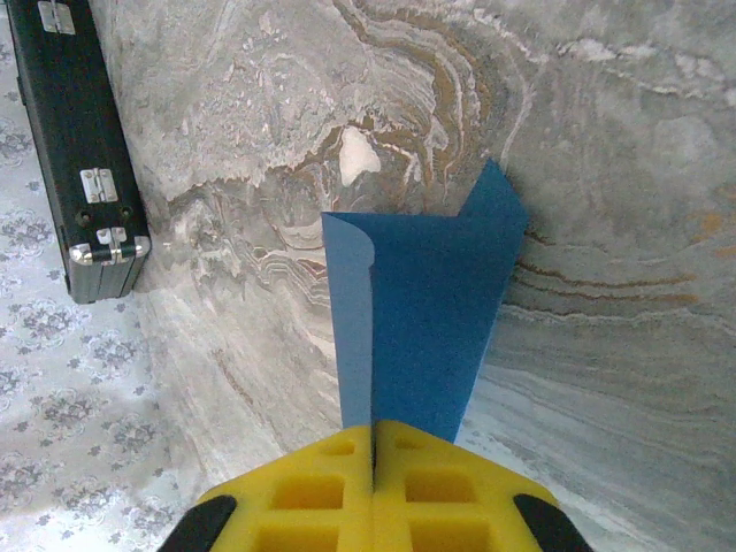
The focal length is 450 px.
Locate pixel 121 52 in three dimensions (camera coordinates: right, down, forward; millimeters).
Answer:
(-208, -188, 373)

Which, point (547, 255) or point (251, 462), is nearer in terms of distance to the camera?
point (547, 255)

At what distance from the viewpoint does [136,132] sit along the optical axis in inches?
15.15

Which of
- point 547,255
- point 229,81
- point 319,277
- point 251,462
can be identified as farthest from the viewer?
point 251,462

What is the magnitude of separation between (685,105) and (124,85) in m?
0.43

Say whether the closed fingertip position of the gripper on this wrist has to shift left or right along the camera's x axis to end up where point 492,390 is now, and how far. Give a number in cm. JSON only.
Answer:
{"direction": "right", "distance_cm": 3.1}

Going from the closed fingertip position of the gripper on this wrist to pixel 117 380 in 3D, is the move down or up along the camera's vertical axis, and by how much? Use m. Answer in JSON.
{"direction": "down", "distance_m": 0.103}

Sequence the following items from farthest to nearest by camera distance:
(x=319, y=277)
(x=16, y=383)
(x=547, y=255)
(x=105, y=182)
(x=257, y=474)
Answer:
1. (x=16, y=383)
2. (x=105, y=182)
3. (x=319, y=277)
4. (x=547, y=255)
5. (x=257, y=474)

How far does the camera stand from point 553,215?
3.70 inches

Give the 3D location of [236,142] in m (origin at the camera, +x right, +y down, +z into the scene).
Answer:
(-0.065, -0.065, 0.218)

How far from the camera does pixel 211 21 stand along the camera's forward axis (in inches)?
8.47

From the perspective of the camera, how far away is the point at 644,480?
0.09 meters

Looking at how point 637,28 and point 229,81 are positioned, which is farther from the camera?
point 229,81

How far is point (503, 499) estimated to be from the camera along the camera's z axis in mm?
62

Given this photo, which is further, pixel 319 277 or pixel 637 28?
pixel 319 277

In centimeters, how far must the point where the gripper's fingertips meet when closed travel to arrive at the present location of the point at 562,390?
4.4

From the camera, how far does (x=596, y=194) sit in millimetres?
86

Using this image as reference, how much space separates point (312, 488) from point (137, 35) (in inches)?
14.39

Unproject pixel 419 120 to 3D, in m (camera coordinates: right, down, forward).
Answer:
(0.013, -0.041, 0.119)

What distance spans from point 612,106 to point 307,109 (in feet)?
0.36

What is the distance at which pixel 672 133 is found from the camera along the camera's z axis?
0.243ft

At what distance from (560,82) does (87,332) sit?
0.65 meters

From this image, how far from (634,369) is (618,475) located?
0.97 inches

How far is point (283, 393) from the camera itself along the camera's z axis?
0.759 feet

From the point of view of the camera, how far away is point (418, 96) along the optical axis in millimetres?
118

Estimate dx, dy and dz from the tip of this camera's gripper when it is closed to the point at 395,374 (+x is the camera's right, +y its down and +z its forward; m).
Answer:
(0.005, -0.014, 0.006)

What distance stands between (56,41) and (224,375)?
14.05 inches
